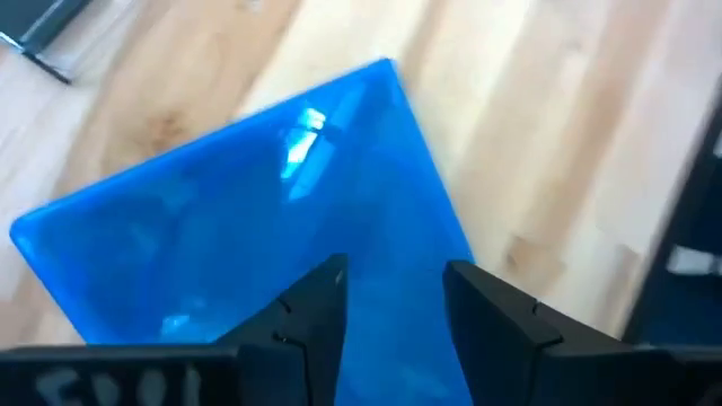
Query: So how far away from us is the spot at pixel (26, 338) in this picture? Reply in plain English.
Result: The spot at pixel (26, 338) is at a depth of 12.3 cm.
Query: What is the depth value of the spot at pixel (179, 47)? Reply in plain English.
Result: The camera sees the spot at pixel (179, 47) at a depth of 13.2 cm.
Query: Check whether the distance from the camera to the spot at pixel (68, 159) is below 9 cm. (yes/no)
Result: No.
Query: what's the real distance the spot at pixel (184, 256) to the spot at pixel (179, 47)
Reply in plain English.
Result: Straight-line distance, the spot at pixel (184, 256) to the spot at pixel (179, 47): 7.7 cm.
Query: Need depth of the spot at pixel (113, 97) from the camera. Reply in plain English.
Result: The depth at the spot at pixel (113, 97) is 12.6 cm.
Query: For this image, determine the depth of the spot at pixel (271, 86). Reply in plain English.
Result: The distance from the camera to the spot at pixel (271, 86) is 14.4 cm.
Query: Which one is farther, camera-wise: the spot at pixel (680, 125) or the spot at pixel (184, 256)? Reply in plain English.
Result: When the spot at pixel (680, 125) and the spot at pixel (184, 256) are compared by camera distance, the farther is the spot at pixel (680, 125).
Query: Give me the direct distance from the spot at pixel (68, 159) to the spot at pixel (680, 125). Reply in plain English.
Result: The direct distance between the spot at pixel (68, 159) and the spot at pixel (680, 125) works out to 32.2 cm.
